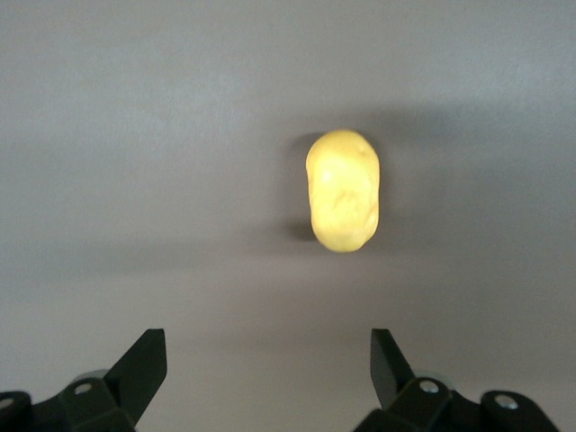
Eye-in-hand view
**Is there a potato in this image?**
yes

